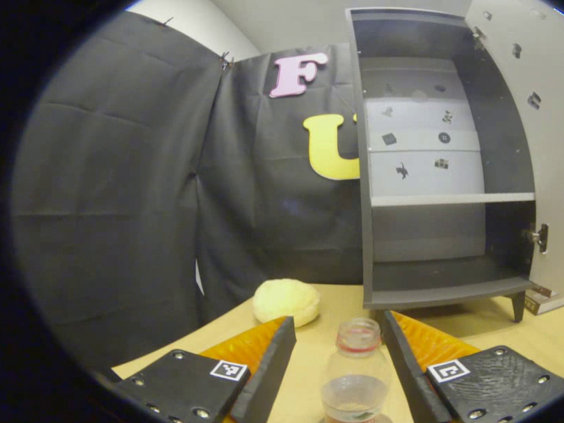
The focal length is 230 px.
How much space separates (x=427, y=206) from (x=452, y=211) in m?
0.087

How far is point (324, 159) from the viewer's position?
841mm

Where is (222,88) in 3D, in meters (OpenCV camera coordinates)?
(-0.394, -0.775, 1.072)

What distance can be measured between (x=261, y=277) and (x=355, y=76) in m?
0.925

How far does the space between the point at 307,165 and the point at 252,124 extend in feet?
1.263

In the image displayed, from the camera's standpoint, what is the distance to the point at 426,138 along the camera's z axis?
0.561 meters

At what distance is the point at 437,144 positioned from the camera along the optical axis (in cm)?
54.6

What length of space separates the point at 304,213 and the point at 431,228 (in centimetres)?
47.5

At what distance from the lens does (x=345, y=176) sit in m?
0.801

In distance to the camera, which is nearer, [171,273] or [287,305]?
[287,305]

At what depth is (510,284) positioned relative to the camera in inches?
10.04

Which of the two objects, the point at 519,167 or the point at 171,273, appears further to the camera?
the point at 171,273

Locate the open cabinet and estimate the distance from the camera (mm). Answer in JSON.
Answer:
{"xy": [446, 163], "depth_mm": 538}

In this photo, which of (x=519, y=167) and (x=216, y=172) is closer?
(x=519, y=167)

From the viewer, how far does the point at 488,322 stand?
0.296m

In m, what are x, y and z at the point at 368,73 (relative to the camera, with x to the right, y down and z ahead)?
(0.283, -0.593, 0.637)

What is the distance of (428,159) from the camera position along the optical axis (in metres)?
0.564

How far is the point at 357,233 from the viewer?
78.5 cm
